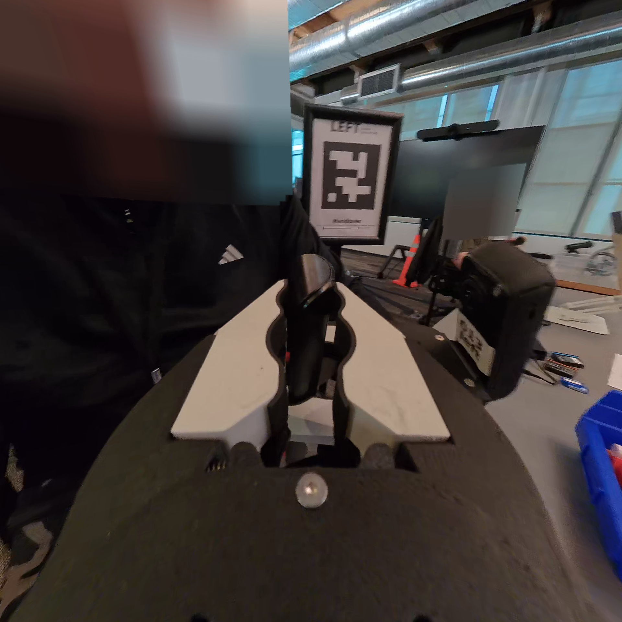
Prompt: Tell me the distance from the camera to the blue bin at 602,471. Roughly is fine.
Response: 296 mm

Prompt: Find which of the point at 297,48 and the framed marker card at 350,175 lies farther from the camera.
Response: The point at 297,48

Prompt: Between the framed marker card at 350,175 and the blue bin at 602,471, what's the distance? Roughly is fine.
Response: 684 mm

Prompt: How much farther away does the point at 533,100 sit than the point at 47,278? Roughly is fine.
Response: 3143 mm

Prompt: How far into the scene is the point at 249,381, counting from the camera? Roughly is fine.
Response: 76 mm

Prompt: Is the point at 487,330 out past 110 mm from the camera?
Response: Yep

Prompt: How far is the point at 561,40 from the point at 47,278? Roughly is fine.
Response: 4919 mm

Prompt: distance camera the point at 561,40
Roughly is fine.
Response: 2847 mm

